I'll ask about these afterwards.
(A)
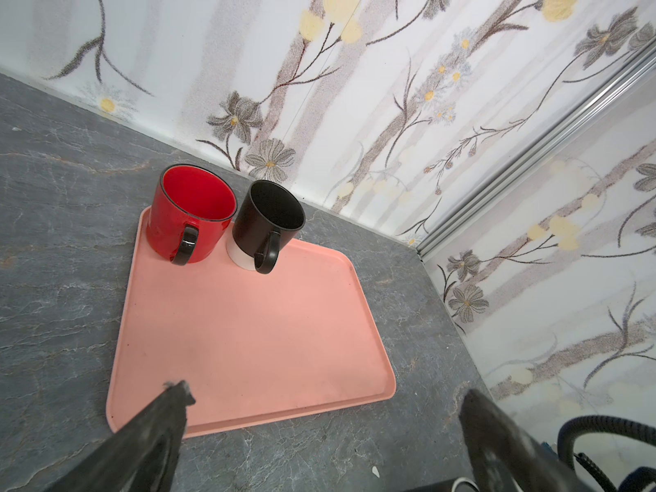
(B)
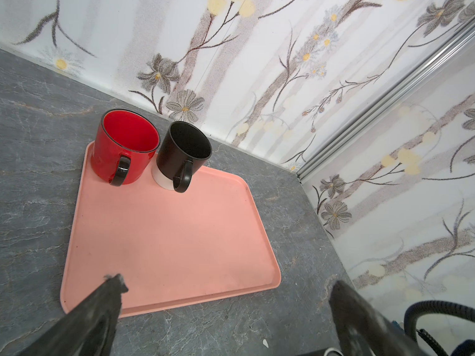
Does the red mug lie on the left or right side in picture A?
left
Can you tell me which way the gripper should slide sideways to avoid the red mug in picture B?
right
